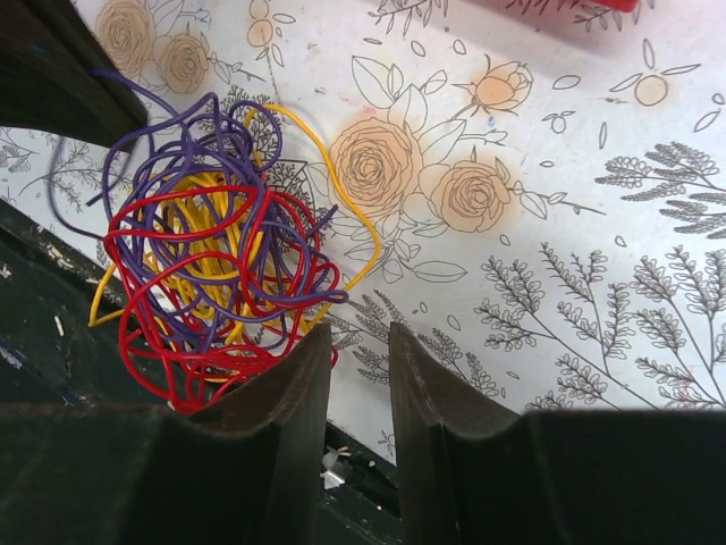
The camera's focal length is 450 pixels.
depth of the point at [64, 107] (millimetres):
139
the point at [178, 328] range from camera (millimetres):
191
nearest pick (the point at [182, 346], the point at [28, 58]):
point at [28, 58]
